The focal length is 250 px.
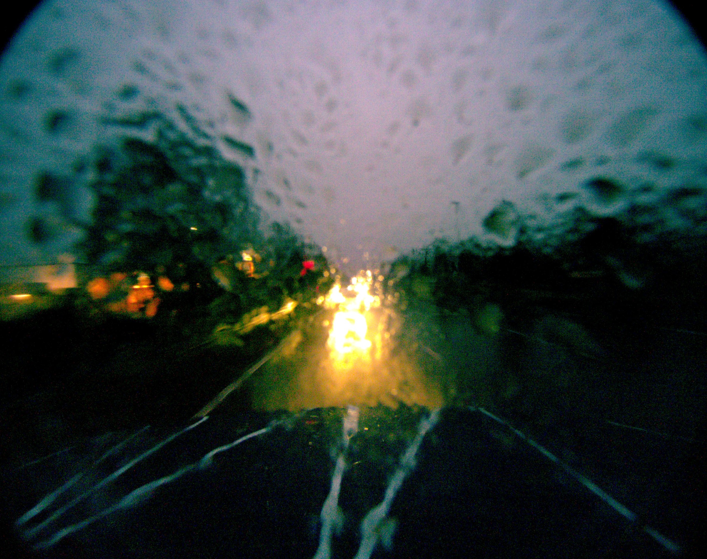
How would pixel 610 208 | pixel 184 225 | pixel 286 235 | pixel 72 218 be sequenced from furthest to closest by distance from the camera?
pixel 610 208, pixel 286 235, pixel 72 218, pixel 184 225

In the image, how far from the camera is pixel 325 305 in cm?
1785

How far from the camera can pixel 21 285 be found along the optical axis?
3123 cm

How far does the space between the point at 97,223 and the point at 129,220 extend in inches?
34.6

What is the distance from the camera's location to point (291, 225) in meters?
20.8

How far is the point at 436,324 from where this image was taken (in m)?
8.88

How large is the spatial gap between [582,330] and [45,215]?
68.8ft

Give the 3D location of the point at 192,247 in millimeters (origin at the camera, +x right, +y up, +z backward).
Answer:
(-3419, 730, -5245)

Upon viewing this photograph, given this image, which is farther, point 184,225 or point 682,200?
point 682,200

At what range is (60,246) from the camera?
7.72 m

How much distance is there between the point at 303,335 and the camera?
315 inches

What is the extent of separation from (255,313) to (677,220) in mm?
61413

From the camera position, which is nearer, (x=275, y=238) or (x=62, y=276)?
(x=275, y=238)

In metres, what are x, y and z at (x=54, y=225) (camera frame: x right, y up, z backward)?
(-8.61, 1.61, -7.11)

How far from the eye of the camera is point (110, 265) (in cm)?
753

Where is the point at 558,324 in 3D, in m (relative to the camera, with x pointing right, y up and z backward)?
(10.36, -2.17, -12.64)

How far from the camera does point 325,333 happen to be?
26.2 feet

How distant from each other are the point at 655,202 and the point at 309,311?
171 feet

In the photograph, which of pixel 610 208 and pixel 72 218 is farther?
pixel 610 208

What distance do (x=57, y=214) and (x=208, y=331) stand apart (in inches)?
567

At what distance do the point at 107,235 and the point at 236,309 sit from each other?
78.8ft

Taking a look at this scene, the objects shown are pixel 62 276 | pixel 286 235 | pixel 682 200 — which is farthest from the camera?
pixel 62 276

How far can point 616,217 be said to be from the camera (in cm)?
2957
